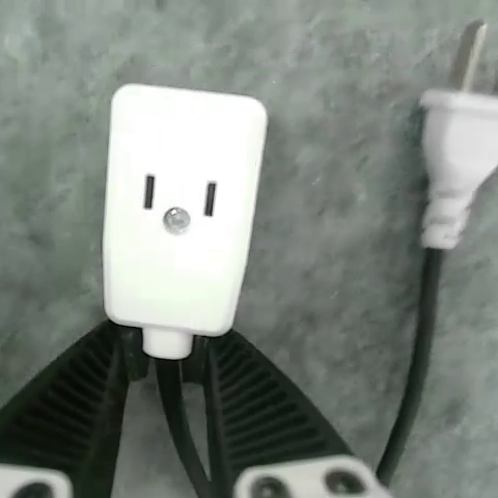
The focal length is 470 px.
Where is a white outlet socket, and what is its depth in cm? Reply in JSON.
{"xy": [181, 214], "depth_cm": 9.6}
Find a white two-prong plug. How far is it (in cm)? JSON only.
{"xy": [462, 130], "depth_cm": 11.0}
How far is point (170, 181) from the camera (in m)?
0.094
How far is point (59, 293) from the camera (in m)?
0.113
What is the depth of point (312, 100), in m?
0.109
